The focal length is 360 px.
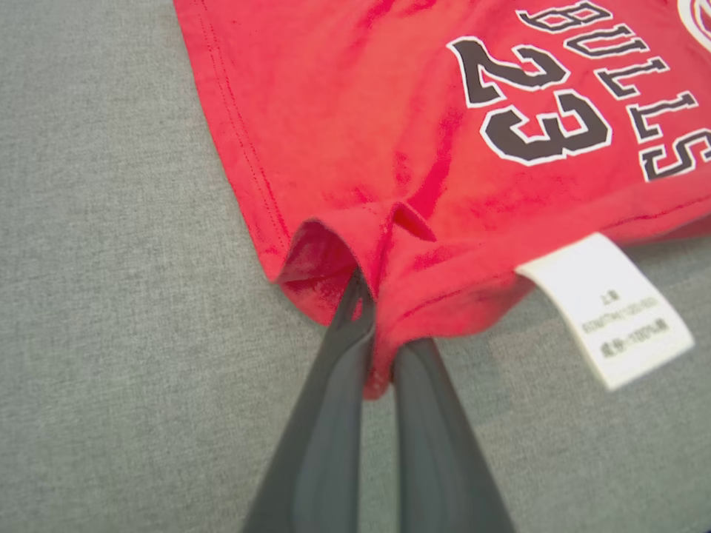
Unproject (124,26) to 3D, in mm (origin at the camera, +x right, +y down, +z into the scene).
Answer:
(-147, -152, 220)

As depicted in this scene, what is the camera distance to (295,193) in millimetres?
178

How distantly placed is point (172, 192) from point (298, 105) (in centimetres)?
8.1

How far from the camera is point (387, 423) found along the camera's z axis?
5.91 inches

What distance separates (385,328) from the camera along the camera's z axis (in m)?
0.082

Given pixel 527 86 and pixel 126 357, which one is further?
pixel 527 86

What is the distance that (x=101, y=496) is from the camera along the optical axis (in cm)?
13.7

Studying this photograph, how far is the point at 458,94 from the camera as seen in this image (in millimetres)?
208

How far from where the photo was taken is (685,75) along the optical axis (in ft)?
0.742

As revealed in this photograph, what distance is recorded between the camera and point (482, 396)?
156 mm

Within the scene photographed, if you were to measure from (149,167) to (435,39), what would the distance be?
18.4 cm

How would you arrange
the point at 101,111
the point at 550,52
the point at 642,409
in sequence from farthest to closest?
the point at 550,52
the point at 101,111
the point at 642,409

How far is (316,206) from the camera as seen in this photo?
0.177 m

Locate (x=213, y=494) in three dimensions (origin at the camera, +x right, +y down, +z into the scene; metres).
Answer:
(-0.054, 0.087, 0.140)

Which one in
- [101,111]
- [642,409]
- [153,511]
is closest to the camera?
[153,511]

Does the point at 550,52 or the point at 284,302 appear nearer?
the point at 284,302

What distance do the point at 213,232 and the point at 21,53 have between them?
18.3cm

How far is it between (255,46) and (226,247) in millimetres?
130

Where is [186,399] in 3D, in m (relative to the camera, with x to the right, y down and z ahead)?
(-0.068, 0.053, 0.148)

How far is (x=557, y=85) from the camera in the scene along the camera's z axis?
21.6cm

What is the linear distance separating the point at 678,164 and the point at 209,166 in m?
0.269

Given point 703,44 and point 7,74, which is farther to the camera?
point 703,44

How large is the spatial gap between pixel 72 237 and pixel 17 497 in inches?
4.15
